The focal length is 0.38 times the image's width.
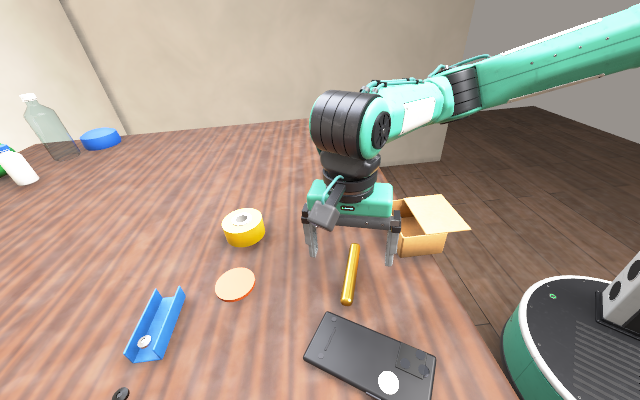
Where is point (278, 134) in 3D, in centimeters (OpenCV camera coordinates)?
(-16.1, -25.4, 101.7)

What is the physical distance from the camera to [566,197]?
178.4cm

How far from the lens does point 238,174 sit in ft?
2.53

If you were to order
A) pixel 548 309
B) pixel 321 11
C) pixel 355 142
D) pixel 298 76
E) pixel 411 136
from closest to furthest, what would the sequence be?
pixel 355 142 < pixel 548 309 < pixel 321 11 < pixel 298 76 < pixel 411 136

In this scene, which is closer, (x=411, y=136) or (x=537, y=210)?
(x=537, y=210)

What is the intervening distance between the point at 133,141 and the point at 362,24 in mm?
1497

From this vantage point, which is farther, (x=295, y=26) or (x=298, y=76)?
(x=298, y=76)

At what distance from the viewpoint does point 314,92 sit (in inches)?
74.53

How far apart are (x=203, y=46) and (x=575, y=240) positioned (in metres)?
2.49

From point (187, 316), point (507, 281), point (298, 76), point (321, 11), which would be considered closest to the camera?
point (187, 316)

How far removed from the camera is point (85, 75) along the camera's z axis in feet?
5.22

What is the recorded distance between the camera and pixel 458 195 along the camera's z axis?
188.1 centimetres

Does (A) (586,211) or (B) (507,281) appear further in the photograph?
(A) (586,211)

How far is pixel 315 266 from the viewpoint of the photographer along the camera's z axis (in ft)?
1.54

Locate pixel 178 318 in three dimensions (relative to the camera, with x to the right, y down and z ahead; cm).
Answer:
(-21.7, 18.2, 40.3)

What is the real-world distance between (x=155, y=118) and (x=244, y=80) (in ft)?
2.33

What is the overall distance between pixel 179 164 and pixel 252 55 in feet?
3.96

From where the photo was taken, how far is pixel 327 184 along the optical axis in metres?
0.33

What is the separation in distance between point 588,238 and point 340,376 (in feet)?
6.16

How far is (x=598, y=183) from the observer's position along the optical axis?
1892 millimetres

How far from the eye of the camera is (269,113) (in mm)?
1947

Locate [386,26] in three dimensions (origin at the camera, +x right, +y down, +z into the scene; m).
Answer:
(0.432, -1.128, 1.705)

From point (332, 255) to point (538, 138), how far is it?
9.992 ft
